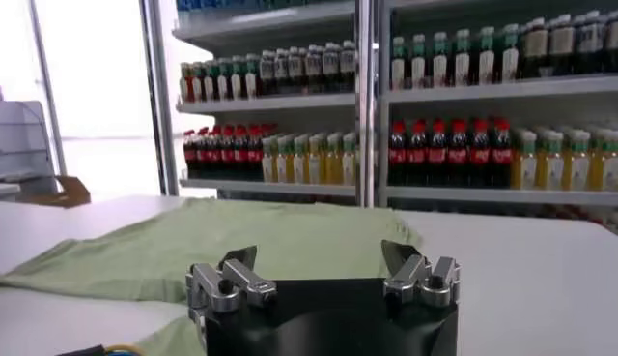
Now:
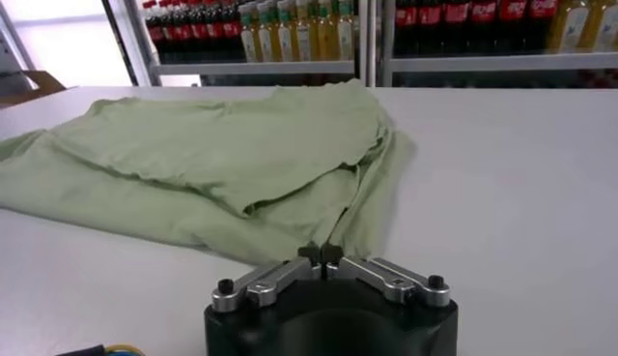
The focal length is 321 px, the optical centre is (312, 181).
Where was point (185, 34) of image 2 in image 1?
[215, 157]
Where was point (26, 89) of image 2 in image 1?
[52, 191]
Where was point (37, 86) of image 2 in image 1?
[62, 189]
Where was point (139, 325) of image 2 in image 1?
out of view
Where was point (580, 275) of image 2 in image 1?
[516, 336]
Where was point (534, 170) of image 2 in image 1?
[491, 272]
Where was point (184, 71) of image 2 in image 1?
[207, 185]
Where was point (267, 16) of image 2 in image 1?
[285, 148]
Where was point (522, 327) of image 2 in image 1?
out of view
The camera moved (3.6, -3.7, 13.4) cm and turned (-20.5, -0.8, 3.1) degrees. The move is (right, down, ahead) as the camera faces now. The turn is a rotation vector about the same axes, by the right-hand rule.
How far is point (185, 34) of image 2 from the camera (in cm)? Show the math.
In image 1: (215, 157)
Lens distortion: small
Without the rotation = (215, 157) rotated by (20.5, 0.8, -3.1) degrees = (206, 39)
Parallax in x = 206 − 185 = 21 px
Pixels from centre = 206 − 312 = -106 px
Depth = (focal length × move right − pixels from centre × move ahead) / parallax = (321 × 3.6 − (-106) × 13.4) / 21 = (1155.6 − (-1420.4)) / 21 = 2576 / 21 = 122.7 cm
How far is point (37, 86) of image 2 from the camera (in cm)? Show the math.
In image 1: (62, 189)
Lens distortion: small
Without the rotation = (62, 189) rotated by (20.5, 0.8, -3.1) degrees = (55, 85)
Parallax in x = 55 − 37 = 18 px
Pixels from centre = 55 − 312 = -257 px
Depth = (focal length × move right − pixels from centre × move ahead) / parallax = (321 × 3.6 − (-257) × 13.4) / 18 = (1155.6 − (-3443.8)) / 18 = 4599.4 / 18 = 255.5 cm
